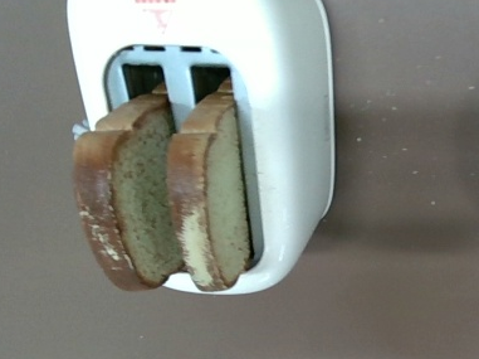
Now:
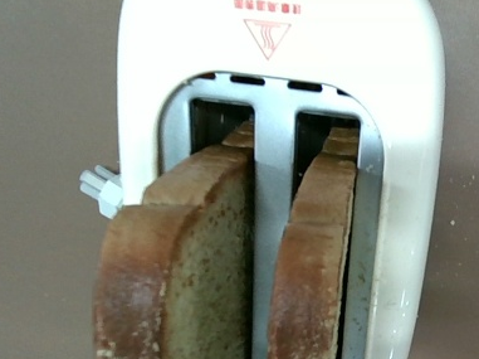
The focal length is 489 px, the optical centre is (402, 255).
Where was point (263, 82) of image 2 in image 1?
[164, 49]
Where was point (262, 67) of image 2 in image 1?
[160, 39]
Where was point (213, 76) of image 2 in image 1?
[132, 48]
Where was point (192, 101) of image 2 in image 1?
[124, 65]
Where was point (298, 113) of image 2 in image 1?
[191, 67]
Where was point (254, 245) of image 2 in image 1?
hidden
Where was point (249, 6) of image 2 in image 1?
[144, 1]
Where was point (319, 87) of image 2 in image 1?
[199, 49]
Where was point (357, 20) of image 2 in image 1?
[213, 3]
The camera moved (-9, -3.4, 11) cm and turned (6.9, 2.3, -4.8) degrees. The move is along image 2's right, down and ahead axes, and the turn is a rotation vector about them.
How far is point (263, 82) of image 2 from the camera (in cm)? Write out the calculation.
Same point in image 1: (164, 49)
Lens distortion: small
Corrected for the turn = (164, 49) rotated by (-6.9, -2.3, 4.8) degrees = (166, 93)
Disparity in x = 166 − 263 = -97 px
Pixels from centre = 166 − 402 = -236 px
Depth = (focal length × move right − pixels from centre × move ahead) / disparity = (489 × (-9) − (-236) × 11) / (-97) = (-4401 − (-2596)) / (-97) = -1805 / (-97) = 18.6 cm
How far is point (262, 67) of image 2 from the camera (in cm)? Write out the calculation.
Same point in image 1: (160, 39)
Lens distortion: small
Corrected for the turn = (160, 39) rotated by (-6.9, -2.3, 4.8) degrees = (163, 83)
Disparity in x = 163 − 262 = -99 px
Pixels from centre = 163 − 402 = -239 px
Depth = (focal length × move right − pixels from centre × move ahead) / disparity = (489 × (-9) − (-239) × 11) / (-99) = (-4401 − (-2629)) / (-99) = -1772 / (-99) = 17.9 cm
